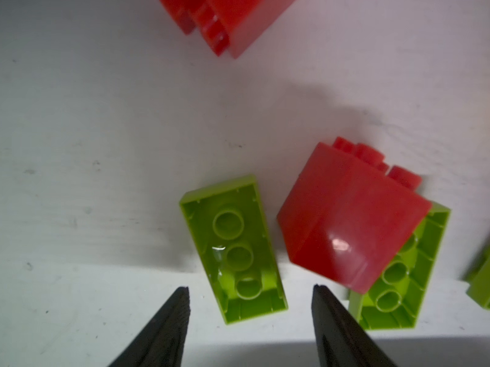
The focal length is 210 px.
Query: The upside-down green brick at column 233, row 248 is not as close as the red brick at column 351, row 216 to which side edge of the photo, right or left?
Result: right
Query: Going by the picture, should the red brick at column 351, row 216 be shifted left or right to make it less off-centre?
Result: left
